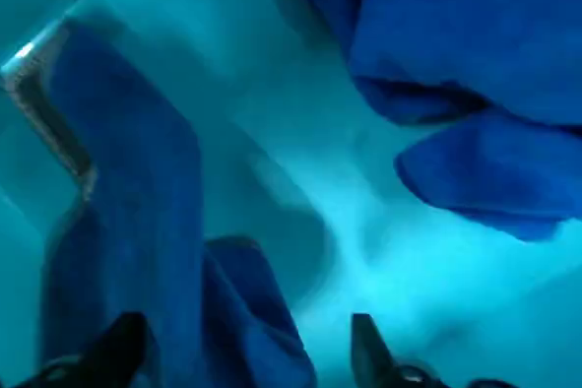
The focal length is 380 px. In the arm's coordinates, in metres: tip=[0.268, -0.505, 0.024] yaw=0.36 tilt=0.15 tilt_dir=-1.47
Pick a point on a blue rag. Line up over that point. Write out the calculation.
Blue rag: at (228, 364)
Where the gripper would land: (248, 321)
Error right in the picture: about -0.002 m
Error up in the picture: about 0.006 m, ignoring height (the point only appears below the landing spot because of the viewpoint)
Picture right, in the arm's axes = (cos(yaw), sin(yaw)) = (cos(0.36), sin(0.36)) = (0.936, 0.352)
Picture up, in the arm's axes = (-sin(yaw), cos(yaw)) = (-0.352, 0.936)
Move = error right * picture right + error up * picture up = -0.002 * (0.936, 0.352) + 0.006 * (-0.352, 0.936) = (-0.004, 0.005) m
Goal = tip + move = (0.268, -0.505) + (-0.004, 0.005) = (0.264, -0.500) m
Length of the move = sqrt((-0.004)^2 + 0.005^2) = 0.006 m
Lined up before moving (within 0.02 m)? 0.006 < 0.02, so yes
